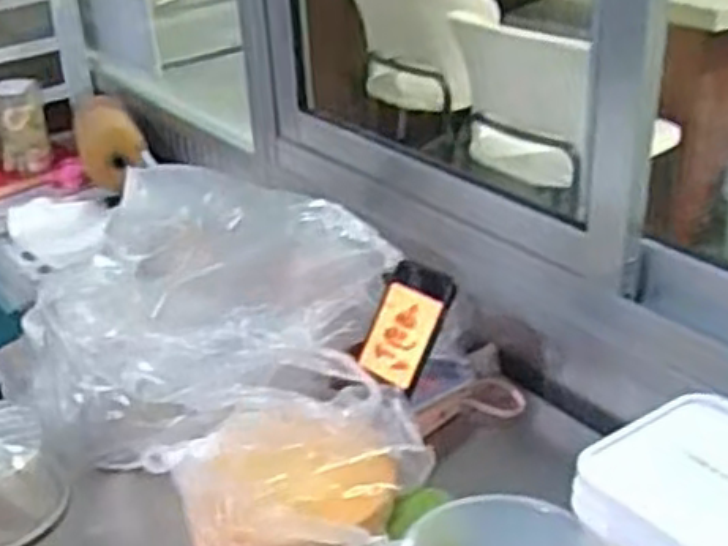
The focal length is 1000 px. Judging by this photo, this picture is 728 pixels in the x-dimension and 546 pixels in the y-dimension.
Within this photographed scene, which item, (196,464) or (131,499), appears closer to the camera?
(196,464)

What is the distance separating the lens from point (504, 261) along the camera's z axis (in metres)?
1.086

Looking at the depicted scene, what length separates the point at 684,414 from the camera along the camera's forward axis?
0.808 metres

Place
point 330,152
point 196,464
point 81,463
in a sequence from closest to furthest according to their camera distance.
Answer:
1. point 196,464
2. point 81,463
3. point 330,152

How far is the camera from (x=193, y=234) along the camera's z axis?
103.7 centimetres

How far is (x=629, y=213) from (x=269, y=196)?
1.155 feet

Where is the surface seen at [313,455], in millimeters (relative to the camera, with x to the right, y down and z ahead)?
(-42, 151, 820)

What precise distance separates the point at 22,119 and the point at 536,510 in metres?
1.152

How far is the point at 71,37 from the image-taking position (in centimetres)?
180.4

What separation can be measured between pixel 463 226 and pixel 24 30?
1.016 m

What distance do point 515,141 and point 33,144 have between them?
1.237 metres

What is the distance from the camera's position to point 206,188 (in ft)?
3.468

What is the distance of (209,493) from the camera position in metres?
0.830

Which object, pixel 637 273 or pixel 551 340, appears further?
pixel 551 340

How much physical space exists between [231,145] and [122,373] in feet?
2.059

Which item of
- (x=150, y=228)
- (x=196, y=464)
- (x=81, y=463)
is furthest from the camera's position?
(x=150, y=228)

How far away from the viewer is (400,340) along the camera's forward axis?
99.4cm

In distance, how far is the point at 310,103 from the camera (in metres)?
1.312

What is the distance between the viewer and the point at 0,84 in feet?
5.521

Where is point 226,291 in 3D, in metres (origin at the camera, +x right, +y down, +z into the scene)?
(-0.137, 0.019, 0.999)

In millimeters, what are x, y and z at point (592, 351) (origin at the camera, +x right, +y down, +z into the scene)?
(238, 82, 1045)

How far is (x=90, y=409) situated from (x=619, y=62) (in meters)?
0.588
